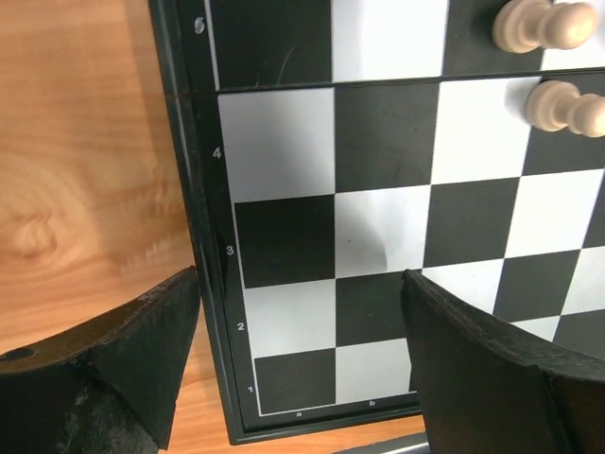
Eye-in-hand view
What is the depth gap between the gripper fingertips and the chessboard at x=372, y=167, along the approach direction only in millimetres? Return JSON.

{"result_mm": 27}

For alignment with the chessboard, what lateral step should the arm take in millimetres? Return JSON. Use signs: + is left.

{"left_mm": -25}

